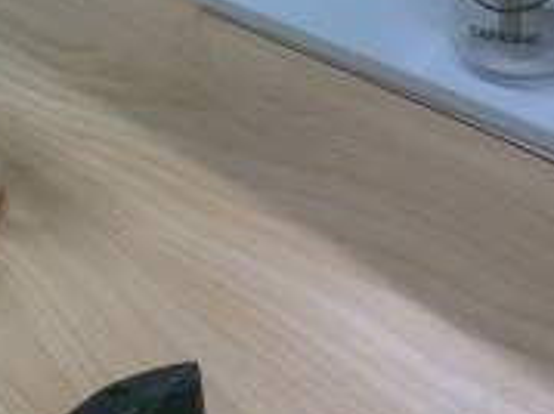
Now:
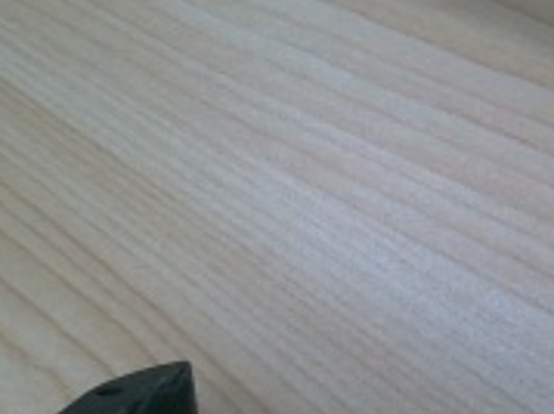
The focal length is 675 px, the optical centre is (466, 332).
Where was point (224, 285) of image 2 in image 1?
out of view
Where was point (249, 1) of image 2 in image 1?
[422, 378]
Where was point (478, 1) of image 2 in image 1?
out of view
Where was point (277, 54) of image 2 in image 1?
out of view
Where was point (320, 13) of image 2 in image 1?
[471, 391]
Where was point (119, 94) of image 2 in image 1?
out of view
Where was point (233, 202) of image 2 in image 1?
out of view
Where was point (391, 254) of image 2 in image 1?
out of view
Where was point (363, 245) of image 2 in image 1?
out of view
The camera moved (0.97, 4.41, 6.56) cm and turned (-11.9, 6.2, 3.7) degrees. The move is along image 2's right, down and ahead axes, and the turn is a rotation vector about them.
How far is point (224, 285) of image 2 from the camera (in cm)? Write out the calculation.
In image 1: out of view, so can't triangulate
Depth ~ 11.4 cm
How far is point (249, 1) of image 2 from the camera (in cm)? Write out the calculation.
In image 1: (422, 378)
Lens distortion: small
Corrected for the turn = (422, 378) rotated by (11.9, -6.2, -3.7) degrees = (346, 242)
Shift in y = 242 - 1 = 241 px
Pixels from centre = 242 - 332 = -90 px
Depth = (focal length * move down - pixels from centre * move ahead) / shift = (675 * 4.41 - (-90) * 6.56) / 241 = (2976.75 - (-590.4)) / 241 = 3567.15 / 241 = 14.8 cm
